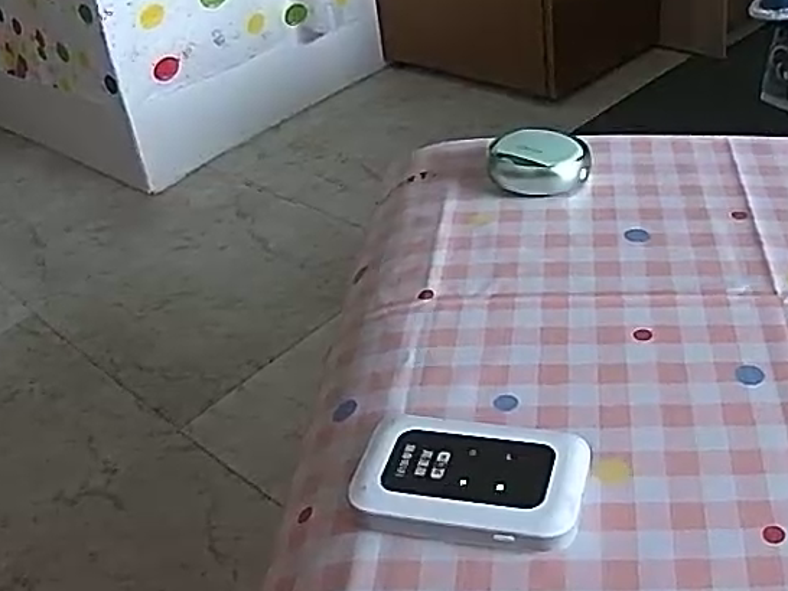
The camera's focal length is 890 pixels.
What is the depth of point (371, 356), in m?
0.46
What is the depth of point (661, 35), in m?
1.77
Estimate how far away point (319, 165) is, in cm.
150.2
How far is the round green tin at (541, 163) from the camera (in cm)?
57.3
